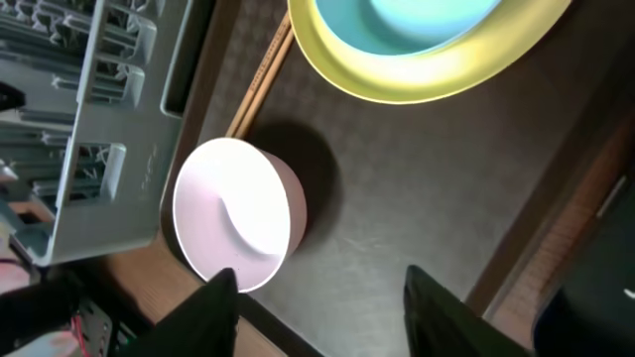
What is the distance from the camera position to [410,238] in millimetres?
230

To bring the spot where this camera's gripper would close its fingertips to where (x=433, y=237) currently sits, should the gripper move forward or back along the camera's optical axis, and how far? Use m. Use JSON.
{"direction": "forward", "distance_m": 0.127}

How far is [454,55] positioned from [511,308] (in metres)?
0.165

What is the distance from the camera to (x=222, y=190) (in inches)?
11.65

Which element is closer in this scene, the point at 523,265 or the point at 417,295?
the point at 417,295

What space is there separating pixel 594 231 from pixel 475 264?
0.066 metres

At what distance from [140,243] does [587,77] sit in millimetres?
414

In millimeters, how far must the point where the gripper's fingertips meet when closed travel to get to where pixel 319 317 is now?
193

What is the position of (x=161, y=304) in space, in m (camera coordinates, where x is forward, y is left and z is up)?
(0.372, 0.178, -0.149)

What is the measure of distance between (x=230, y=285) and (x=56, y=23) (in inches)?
19.71

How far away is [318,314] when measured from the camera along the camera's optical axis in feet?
0.885

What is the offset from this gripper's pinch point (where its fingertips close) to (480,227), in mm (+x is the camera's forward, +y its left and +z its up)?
(113, -108, 2)

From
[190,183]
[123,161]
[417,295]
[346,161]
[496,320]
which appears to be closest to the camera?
[417,295]

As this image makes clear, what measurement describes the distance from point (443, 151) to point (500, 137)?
0.114 ft

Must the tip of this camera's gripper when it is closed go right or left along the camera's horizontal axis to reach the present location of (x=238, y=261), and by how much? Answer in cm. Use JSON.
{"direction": "left", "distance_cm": 6.6}

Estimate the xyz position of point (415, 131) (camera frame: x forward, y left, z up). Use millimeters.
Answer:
(225, -70, 32)

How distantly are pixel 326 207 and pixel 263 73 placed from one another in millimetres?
127

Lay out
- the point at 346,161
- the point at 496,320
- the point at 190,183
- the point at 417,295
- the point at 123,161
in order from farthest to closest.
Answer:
the point at 123,161 > the point at 190,183 > the point at 346,161 > the point at 496,320 > the point at 417,295

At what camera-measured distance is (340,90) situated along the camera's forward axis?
0.250 meters

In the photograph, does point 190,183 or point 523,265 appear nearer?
point 523,265

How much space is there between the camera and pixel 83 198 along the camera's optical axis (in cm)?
28.8

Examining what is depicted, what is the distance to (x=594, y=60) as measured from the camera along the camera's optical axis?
177 millimetres

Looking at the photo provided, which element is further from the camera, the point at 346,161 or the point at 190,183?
the point at 190,183

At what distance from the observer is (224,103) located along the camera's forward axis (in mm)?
304

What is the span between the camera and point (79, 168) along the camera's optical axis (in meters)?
0.284

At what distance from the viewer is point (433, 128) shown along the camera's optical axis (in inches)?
8.61

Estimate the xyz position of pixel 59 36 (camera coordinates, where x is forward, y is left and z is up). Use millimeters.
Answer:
(414, 332, 183)
